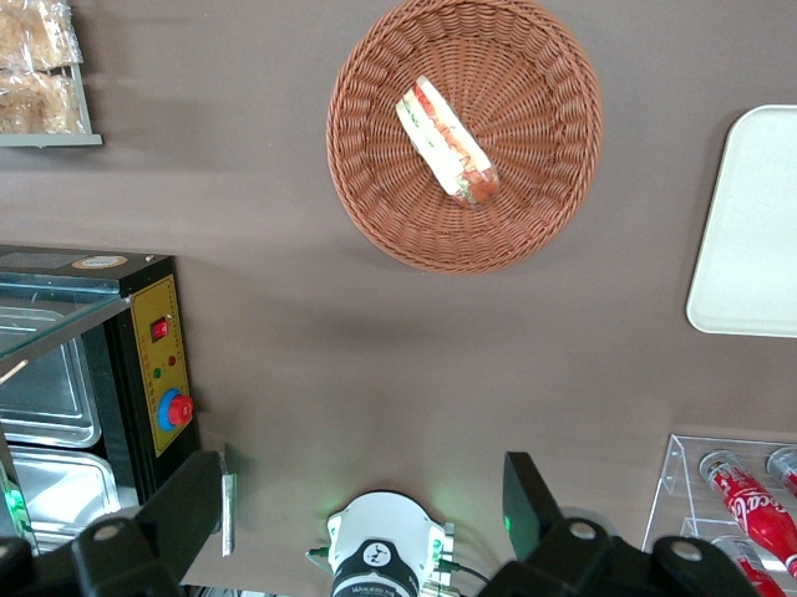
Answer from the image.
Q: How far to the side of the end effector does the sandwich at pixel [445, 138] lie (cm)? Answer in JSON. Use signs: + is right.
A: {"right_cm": 5.7}
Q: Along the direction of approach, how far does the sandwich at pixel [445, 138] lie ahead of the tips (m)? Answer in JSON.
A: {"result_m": 0.342}
